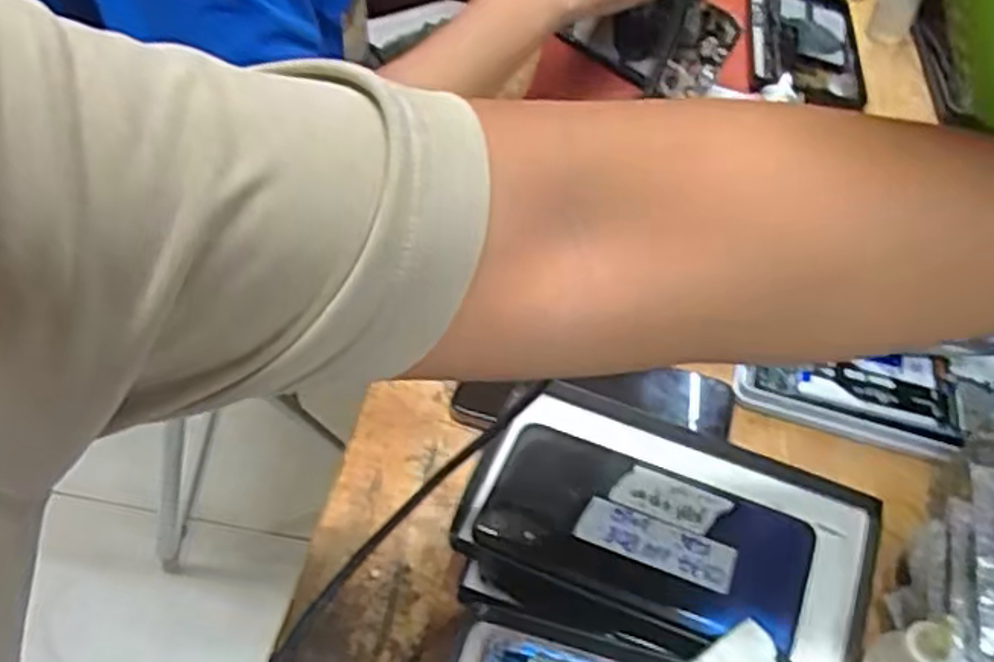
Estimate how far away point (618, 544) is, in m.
0.41
